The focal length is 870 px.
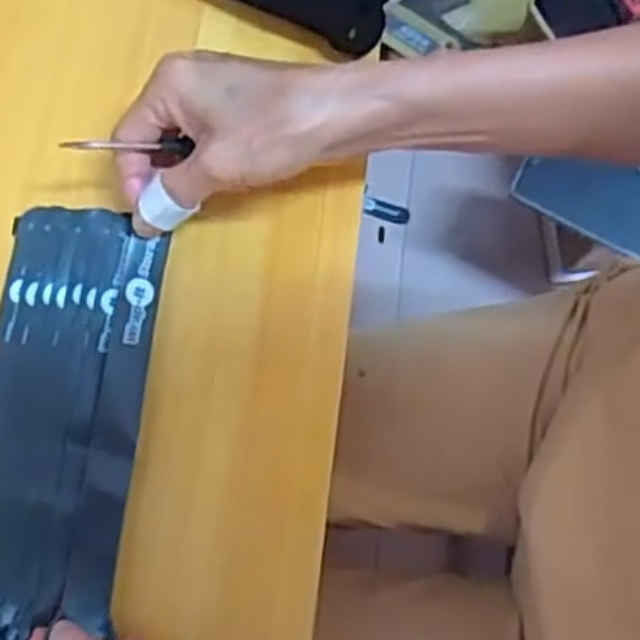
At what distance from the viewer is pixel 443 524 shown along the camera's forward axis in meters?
0.520

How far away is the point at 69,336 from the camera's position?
1.306ft

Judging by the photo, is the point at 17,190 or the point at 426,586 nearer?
the point at 17,190

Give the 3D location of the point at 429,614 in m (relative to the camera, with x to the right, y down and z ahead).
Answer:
(0.059, 0.159, 0.495)

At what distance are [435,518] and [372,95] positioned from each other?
0.884 feet

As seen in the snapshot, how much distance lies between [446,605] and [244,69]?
31.6 cm

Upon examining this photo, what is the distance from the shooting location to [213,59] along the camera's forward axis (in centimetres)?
35.8

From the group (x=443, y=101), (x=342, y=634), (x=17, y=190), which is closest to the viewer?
(x=443, y=101)

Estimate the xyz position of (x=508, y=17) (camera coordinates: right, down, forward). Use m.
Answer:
(0.210, -0.337, 0.952)

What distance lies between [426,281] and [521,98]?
552mm

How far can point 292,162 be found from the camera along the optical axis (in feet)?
1.162

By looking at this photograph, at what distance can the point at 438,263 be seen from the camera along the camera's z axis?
3.052 feet

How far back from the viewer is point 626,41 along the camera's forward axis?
0.357 metres

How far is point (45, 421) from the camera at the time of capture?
39.3 cm

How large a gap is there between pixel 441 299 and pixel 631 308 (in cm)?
44.1

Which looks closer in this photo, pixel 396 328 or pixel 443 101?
pixel 443 101

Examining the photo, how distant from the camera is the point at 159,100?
361mm

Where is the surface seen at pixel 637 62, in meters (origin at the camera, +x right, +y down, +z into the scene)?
(0.131, -0.106, 0.357)

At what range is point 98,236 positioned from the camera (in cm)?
40.5

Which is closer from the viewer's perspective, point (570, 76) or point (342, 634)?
point (570, 76)

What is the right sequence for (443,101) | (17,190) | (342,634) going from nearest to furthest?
1. (443,101)
2. (17,190)
3. (342,634)

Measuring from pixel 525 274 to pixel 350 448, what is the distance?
536mm

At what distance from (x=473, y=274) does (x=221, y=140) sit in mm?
615
